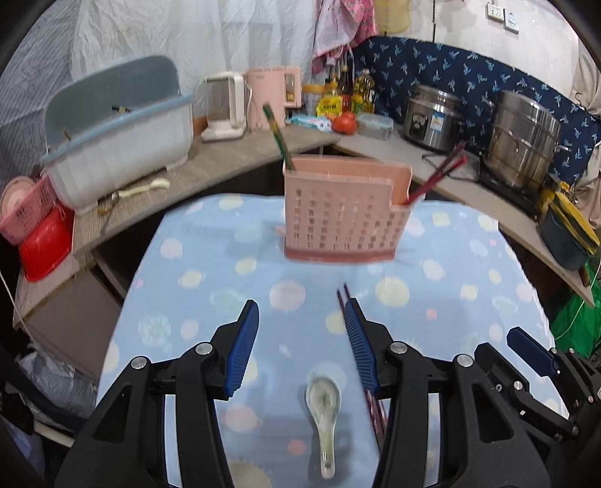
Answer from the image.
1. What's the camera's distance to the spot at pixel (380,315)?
292 millimeters from the camera.
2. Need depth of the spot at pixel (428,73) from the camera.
I'd estimate 772 millimeters.
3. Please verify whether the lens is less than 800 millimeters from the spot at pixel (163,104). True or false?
true
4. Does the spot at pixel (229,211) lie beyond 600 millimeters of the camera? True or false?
false
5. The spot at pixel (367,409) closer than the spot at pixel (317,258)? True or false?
true
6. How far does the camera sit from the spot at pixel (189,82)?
Approximately 583 millimeters.
